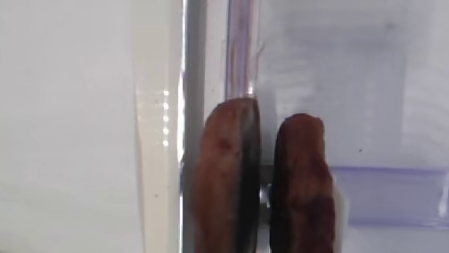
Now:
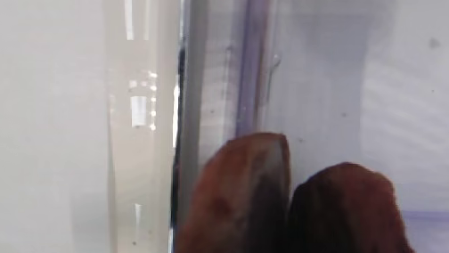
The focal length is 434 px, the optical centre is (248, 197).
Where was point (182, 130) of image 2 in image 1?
[188, 104]
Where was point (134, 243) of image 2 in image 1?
[156, 195]
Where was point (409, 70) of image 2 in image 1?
[370, 50]
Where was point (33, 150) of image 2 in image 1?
[80, 123]
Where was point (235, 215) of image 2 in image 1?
moved
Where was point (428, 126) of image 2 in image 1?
[391, 95]
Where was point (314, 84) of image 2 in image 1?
[293, 64]
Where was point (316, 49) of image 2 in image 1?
[292, 36]
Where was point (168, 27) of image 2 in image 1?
[177, 26]
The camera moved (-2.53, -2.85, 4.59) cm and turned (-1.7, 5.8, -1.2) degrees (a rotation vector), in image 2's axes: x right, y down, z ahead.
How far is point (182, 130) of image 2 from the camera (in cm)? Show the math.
In image 1: (188, 104)
Lens distortion: small
With the camera's turn undone = (188, 104) rotated by (1.7, -5.8, 1.2) degrees = (144, 87)
Shift in y = 87 - 130 = -43 px
Pixels from centre = 87 - 197 = -110 px
Depth = (focal length * move down - pixels from centre * move ahead) / shift = (434 * (-2.85) - (-110) * 4.59) / (-43) = (-1236.9 - (-504.9)) / (-43) = -732 / (-43) = 17.0 cm
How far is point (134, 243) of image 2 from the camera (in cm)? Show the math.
In image 1: (156, 195)
Lens distortion: small
With the camera's turn undone = (156, 195) rotated by (1.7, -5.8, 1.2) degrees = (109, 179)
Shift in y = 179 - 243 = -64 px
Pixels from centre = 179 - 197 = -18 px
Depth = (focal length * move down - pixels from centre * move ahead) / shift = (434 * (-2.85) - (-18) * 4.59) / (-64) = (-1236.9 - (-82.62)) / (-64) = -1154.28 / (-64) = 18.0 cm
